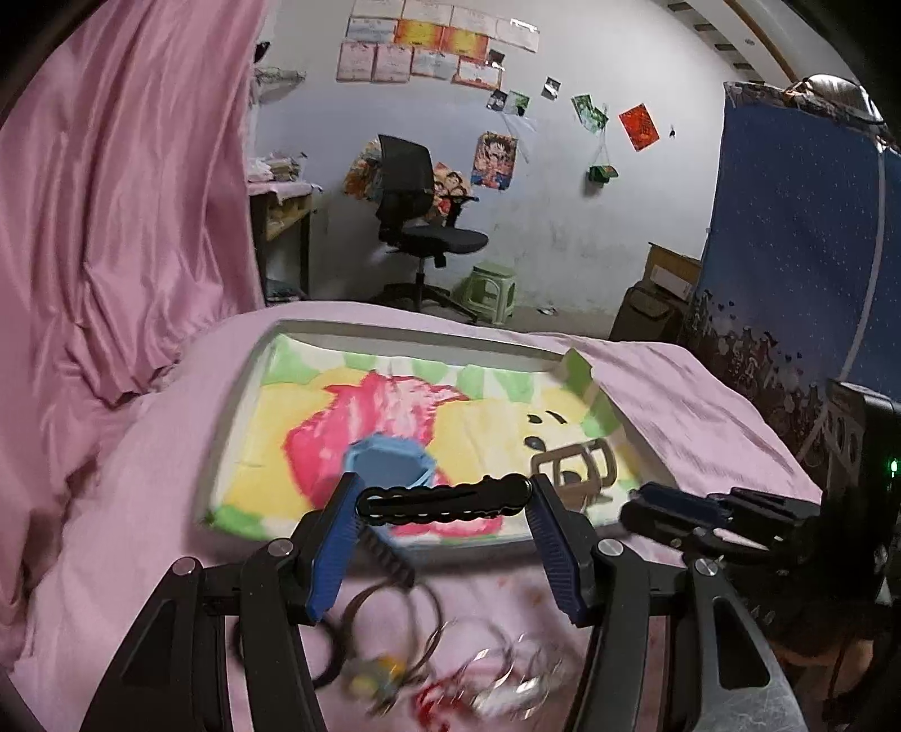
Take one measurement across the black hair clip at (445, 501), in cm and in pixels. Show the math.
Actual span ~ 1.2 cm
Endpoints: (444, 485), (448, 522)
Span in pixels = sqrt((448 - 444)**2 + (522 - 485)**2) = 37 px
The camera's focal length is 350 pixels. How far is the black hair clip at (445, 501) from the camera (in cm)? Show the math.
Depth = focal length * actual span / span in pixels = 350 * 1.2 / 37 = 11.4 cm
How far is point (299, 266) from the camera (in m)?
1.759
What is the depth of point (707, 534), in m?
0.126
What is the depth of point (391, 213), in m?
1.421
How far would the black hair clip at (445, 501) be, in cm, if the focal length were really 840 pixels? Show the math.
Depth = focal length * actual span / span in pixels = 840 * 1.2 / 37 = 27.2 cm
